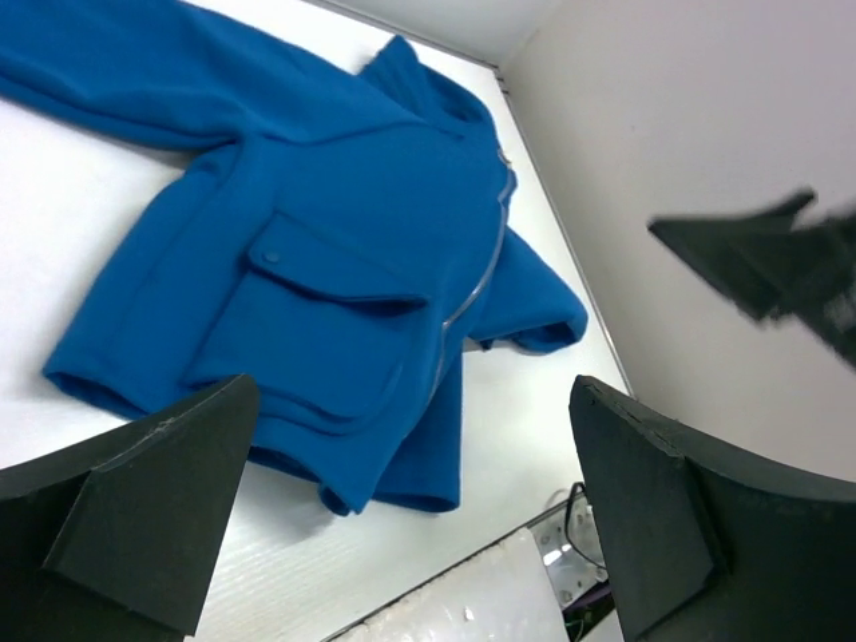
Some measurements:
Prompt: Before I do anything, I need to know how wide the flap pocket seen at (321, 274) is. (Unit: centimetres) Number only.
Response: 15.7

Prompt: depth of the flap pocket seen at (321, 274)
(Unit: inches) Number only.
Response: 18.9

